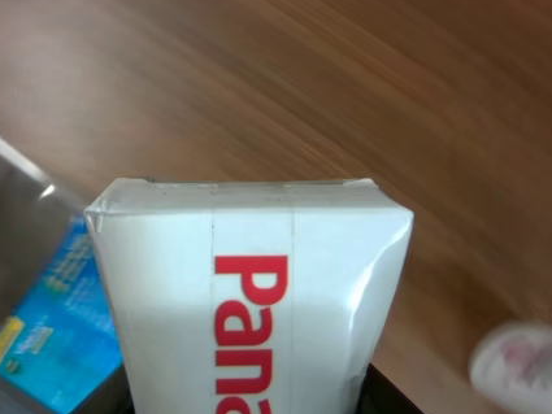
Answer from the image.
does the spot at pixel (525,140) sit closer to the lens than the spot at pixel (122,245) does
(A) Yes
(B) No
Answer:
B
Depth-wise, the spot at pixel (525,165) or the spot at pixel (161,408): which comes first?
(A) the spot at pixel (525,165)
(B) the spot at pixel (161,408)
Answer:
B
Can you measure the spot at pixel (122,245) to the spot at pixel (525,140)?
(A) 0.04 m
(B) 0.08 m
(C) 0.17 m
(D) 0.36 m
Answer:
D
